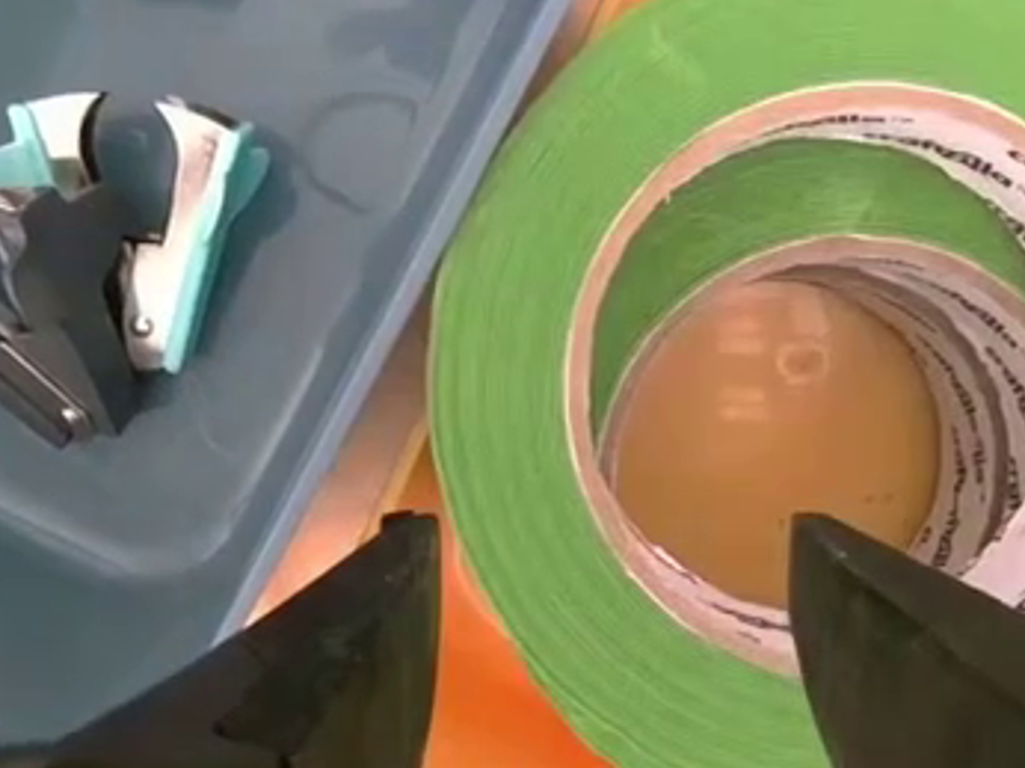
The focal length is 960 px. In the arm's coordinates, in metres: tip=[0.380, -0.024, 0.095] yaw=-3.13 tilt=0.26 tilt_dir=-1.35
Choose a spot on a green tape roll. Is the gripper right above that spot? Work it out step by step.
Green tape roll: at (860, 93)
Going straight down, the gripper lands at: (617, 511)
Gap right in the image ≈ 0.033 m
Gap up in the image ≈ 0.058 m
Image right, in the arm's axes = (cos(yaw), sin(yaw)) = (cos(-3.13), sin(-3.13)) = (-1.000, -0.012)
Image up, in the arm's axes = (-sin(yaw), cos(yaw)) = (0.012, -1.000)
Move = gap right * image right + gap up * image up = 0.033 * (-1.000, -0.012) + 0.058 * (0.012, -1.000) = (-0.032, -0.058) m
Target = tip + move = (0.380, -0.024) + (-0.032, -0.058) = (0.348, -0.082) m
Distance to move = sqrt((-0.032)^2 + (-0.058)^2) = 0.066 m
Lined up (within 0.02 m)? 0.066 >= 0.02, so no
